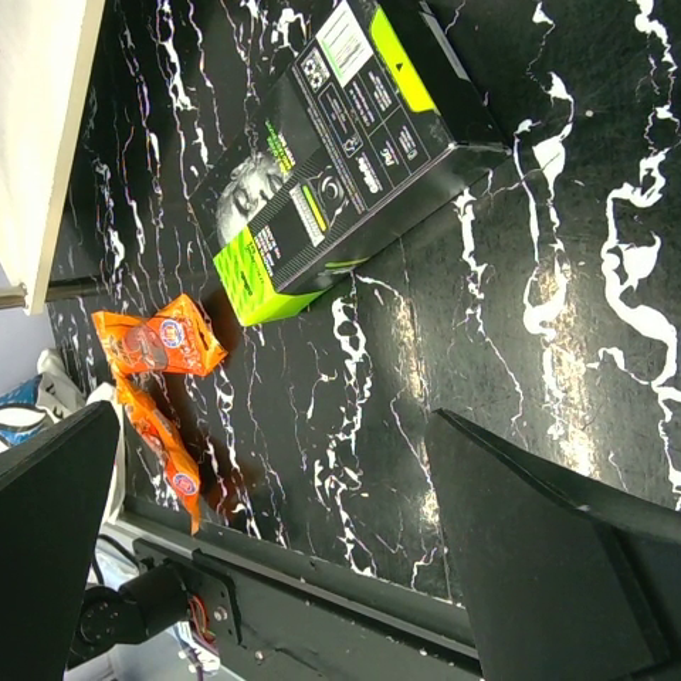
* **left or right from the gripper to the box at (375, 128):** right
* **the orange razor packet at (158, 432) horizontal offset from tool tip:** 4.4 inches left
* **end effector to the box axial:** 6.5 inches
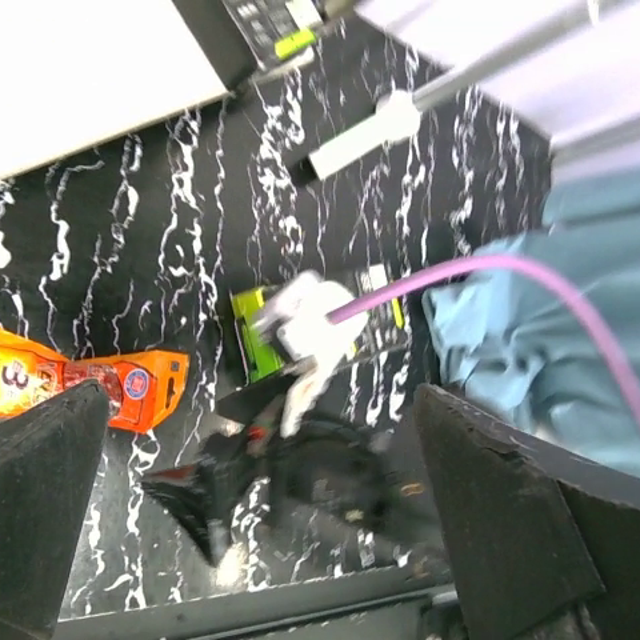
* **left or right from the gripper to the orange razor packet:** left
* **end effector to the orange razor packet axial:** 5.2 inches
